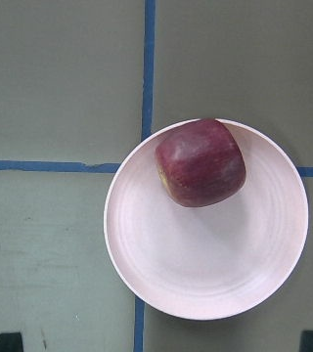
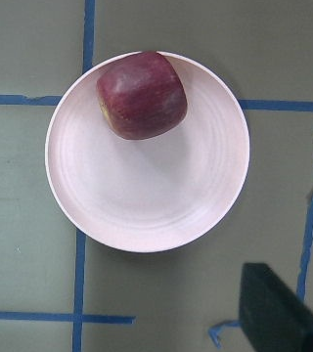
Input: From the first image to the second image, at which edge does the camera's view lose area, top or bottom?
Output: Top
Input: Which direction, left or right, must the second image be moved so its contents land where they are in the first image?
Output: Right
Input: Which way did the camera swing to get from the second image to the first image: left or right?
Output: Left
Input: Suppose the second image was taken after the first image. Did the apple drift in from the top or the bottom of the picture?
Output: The bottom
